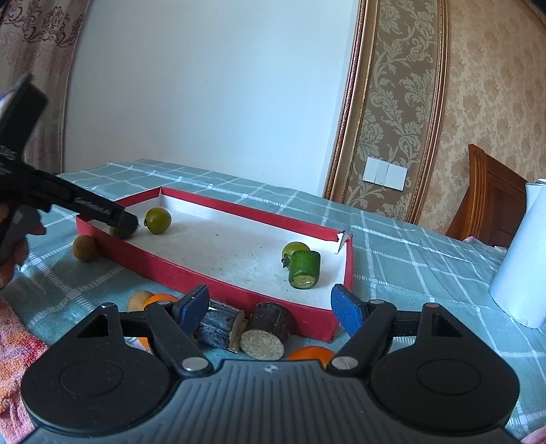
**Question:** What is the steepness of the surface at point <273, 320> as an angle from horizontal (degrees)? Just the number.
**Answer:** 7

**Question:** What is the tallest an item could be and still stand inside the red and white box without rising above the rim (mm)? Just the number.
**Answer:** 32

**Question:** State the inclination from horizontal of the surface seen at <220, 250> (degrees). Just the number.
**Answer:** 1

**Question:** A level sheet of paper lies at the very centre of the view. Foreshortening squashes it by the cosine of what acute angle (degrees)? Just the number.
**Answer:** 70

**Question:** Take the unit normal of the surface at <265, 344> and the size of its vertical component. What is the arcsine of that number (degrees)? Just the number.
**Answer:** 3

